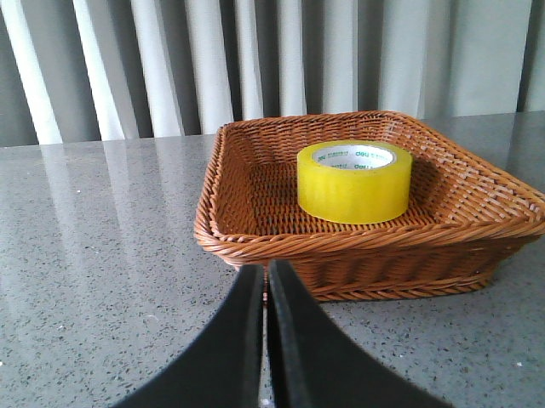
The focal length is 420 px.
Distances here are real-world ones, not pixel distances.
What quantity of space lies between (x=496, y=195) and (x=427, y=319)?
0.387ft

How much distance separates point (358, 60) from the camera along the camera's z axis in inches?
29.45

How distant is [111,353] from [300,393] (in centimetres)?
24.5

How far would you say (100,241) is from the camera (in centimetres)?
40.5

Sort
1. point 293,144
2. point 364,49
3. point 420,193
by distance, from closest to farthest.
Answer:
point 420,193 → point 293,144 → point 364,49

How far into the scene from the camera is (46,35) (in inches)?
27.34

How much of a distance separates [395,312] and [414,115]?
0.563 metres

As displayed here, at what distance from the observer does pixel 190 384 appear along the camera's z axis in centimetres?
6.2

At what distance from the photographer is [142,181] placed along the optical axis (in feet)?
1.811

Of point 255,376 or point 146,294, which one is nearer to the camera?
point 255,376

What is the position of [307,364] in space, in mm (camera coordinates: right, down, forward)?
(6, 28, 66)

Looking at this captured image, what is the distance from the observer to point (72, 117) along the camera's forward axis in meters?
0.757

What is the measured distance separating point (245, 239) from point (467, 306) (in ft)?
0.531

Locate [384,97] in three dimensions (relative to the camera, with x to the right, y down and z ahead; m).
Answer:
(0.207, -0.163, 0.777)

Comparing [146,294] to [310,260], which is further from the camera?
[146,294]

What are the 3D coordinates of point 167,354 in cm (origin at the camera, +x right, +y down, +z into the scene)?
(-6.6, 10.6, 26.3)

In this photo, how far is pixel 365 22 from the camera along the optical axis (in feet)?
2.414

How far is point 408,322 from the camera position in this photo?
276 mm

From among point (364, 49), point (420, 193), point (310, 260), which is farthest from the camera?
point (364, 49)

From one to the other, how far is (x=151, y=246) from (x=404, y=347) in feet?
0.781

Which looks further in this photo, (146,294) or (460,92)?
(460,92)

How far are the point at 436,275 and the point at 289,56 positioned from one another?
53.8 centimetres

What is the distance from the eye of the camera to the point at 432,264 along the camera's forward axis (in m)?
0.275
